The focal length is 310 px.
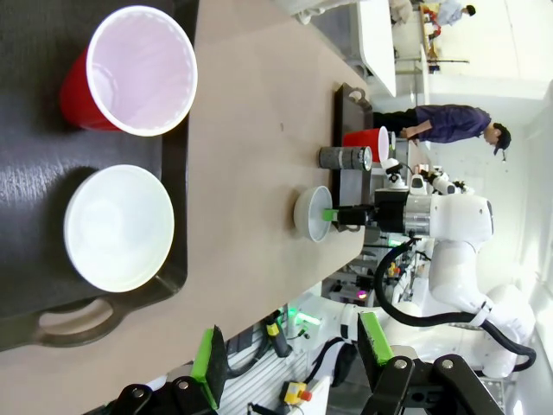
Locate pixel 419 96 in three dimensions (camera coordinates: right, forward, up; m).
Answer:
(1.676, 3.243, 1.356)

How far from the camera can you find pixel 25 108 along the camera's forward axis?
0.198 meters

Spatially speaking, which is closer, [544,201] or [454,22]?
[544,201]

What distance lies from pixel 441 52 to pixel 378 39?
3.156 m

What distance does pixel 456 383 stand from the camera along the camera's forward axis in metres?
0.076

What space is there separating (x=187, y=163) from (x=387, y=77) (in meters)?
1.262

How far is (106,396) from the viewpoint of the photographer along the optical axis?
11.19 inches

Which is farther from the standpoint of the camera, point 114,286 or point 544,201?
point 544,201

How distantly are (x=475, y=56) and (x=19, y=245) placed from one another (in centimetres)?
453.7

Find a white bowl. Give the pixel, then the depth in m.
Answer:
[119,226], 0.295 m

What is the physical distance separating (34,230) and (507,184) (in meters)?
4.669

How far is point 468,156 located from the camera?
3737mm

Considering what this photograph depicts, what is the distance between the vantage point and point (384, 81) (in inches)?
48.80

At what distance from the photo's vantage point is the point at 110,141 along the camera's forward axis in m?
0.281

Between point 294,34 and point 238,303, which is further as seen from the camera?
point 294,34

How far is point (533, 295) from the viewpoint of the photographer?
2.779 metres

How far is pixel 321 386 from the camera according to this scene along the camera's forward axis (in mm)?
1097

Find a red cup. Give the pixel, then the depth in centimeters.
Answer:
[138,69], 24.4 centimeters

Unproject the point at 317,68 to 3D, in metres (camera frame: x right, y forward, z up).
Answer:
(0.094, 0.663, 0.328)
